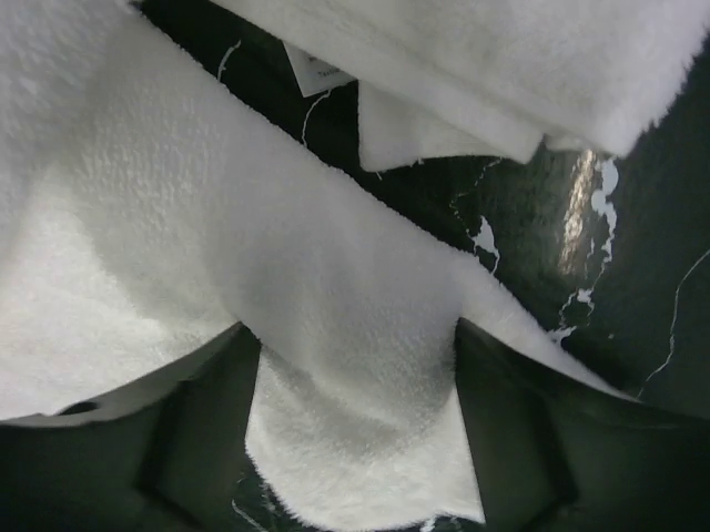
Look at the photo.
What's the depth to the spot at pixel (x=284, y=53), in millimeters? 119 millimetres.
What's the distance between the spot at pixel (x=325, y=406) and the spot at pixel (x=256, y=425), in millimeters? 28 millimetres.
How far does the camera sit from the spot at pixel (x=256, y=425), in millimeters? 151 millimetres.
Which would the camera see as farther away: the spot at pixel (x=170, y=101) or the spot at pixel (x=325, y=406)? The spot at pixel (x=325, y=406).
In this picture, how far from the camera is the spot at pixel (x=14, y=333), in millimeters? 142 millimetres.
